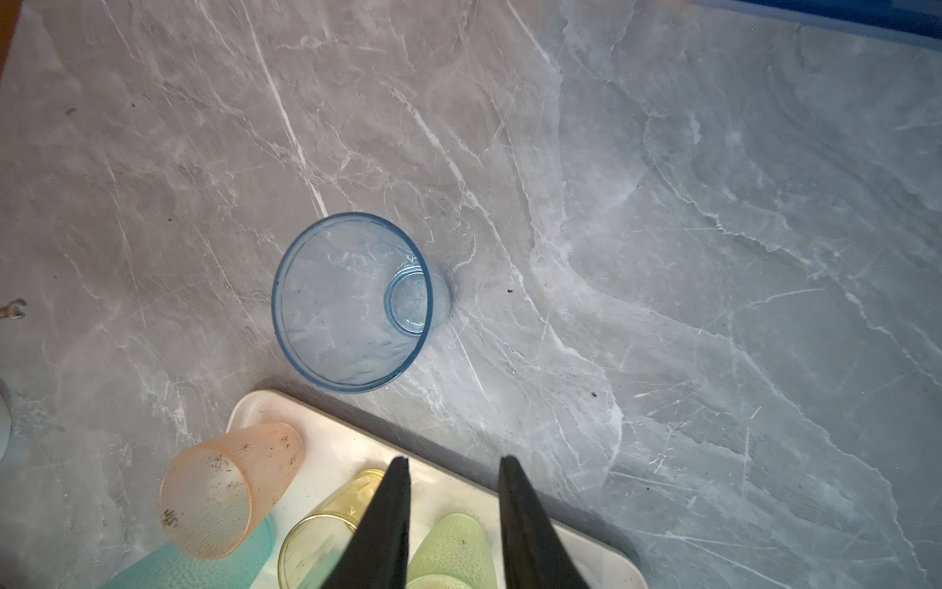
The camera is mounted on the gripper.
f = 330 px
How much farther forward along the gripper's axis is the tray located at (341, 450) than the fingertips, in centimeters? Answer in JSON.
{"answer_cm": 14.5}
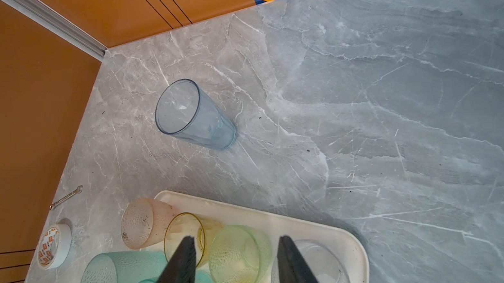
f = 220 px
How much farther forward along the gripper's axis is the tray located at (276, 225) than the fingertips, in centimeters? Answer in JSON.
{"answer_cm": 16.9}
